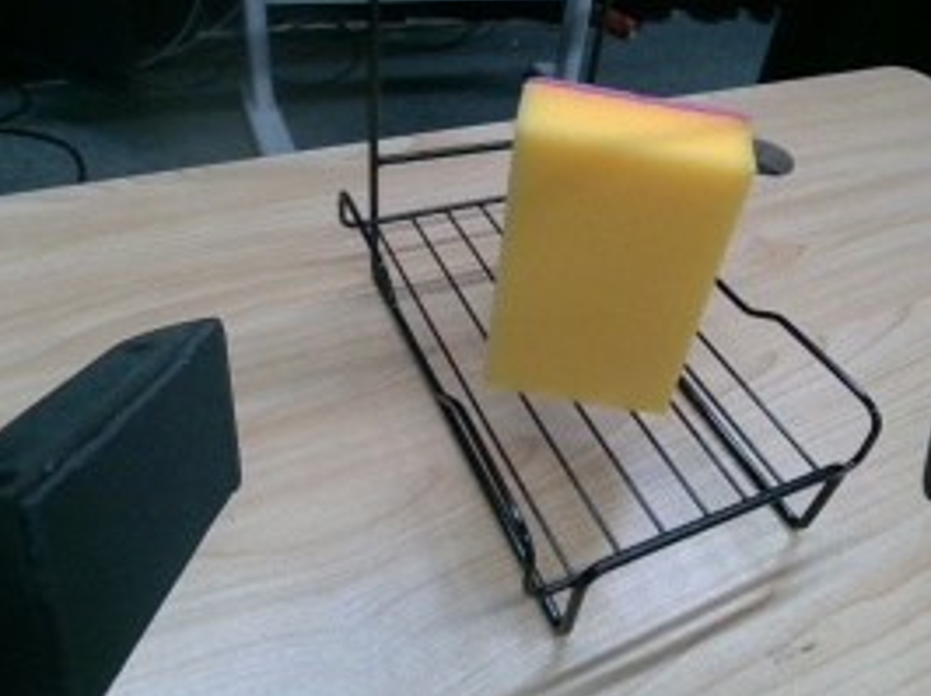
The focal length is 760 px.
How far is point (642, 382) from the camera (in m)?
0.27
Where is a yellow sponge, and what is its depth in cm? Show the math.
Pixel: (635, 166)
Opposite edges: (504, 229), (718, 267)
Span in pixels = √((718 − 504)² + (267 − 229)²) = 217 px
Physical span ≈ 6.6 cm
Depth = focal length × physical span / span in pixels = 760 × 6.6 / 217 = 23.1 cm
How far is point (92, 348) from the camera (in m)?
0.32
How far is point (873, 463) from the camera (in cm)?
32.4
